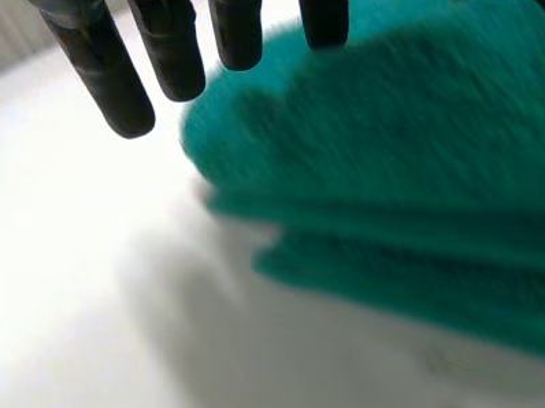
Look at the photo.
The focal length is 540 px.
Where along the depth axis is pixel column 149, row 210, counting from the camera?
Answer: 0.258 m
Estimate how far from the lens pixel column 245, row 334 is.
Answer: 0.171 m
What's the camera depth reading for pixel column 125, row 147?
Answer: 0.329 m
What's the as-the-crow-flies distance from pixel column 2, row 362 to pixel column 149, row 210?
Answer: 0.087 m
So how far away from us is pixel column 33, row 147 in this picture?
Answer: 0.392 m
